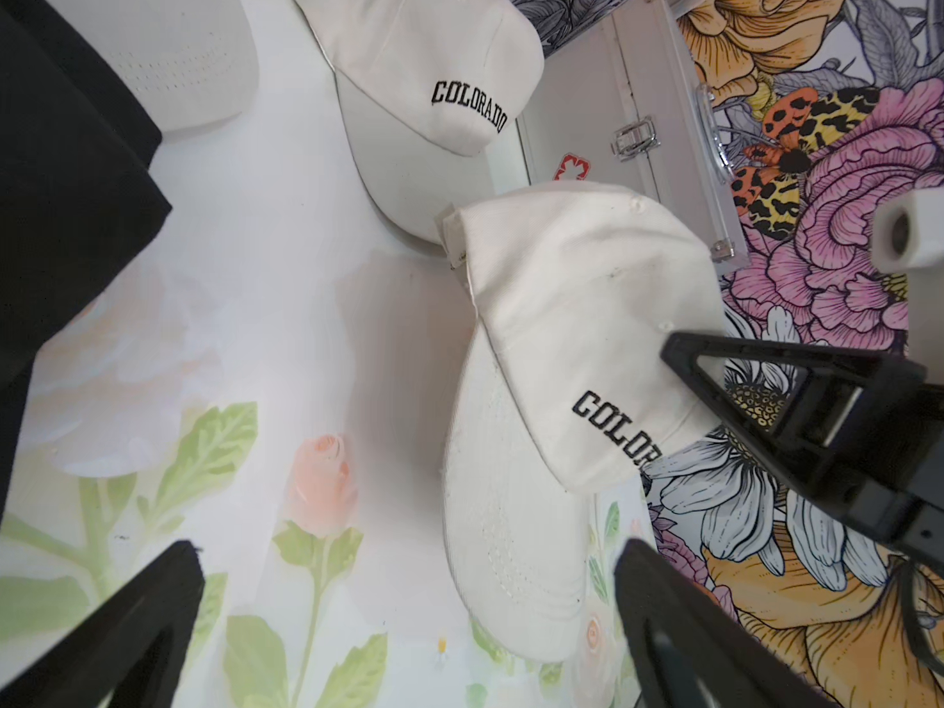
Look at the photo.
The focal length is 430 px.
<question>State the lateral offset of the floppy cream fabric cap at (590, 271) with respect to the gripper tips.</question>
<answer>The off-center distance of the floppy cream fabric cap at (590, 271) from the gripper centerline is 3.6 in right.</answer>
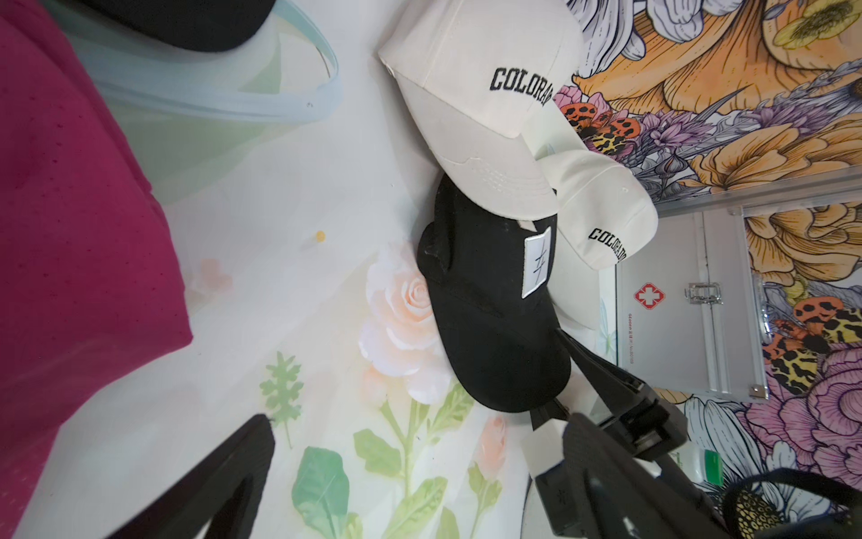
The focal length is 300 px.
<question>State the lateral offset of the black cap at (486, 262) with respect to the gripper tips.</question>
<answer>The off-center distance of the black cap at (486, 262) from the gripper centerline is 1.9 in right.</answer>
